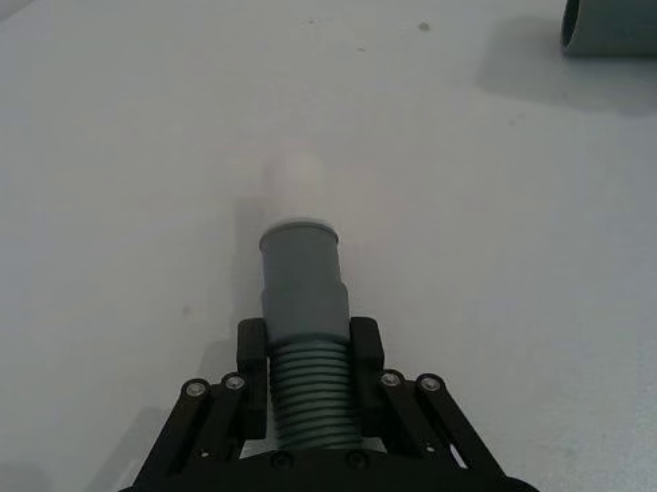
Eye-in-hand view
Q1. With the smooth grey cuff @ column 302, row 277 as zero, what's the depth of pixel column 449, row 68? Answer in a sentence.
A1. The depth of pixel column 449, row 68 exceeds that of the smooth grey cuff @ column 302, row 277 by 3.4 in.

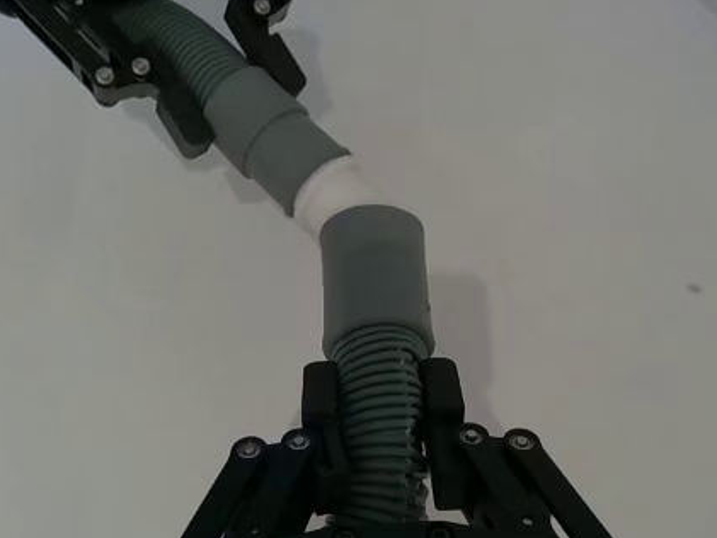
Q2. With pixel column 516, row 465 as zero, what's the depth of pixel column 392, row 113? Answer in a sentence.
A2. The depth of pixel column 392, row 113 exceeds that of pixel column 516, row 465 by 7.2 in.

